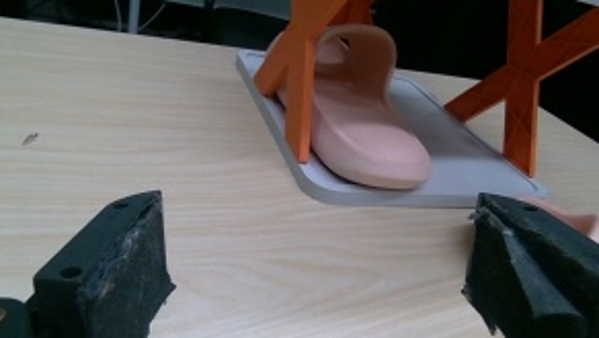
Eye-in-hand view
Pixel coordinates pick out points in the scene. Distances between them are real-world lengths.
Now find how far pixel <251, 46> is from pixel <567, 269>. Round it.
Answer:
117 cm
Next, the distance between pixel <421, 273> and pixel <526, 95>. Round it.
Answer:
25 cm
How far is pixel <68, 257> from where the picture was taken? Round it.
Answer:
7 cm
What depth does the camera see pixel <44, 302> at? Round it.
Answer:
6 cm
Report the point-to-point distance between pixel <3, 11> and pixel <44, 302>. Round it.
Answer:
174 cm
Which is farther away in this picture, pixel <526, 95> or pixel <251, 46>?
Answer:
pixel <251, 46>
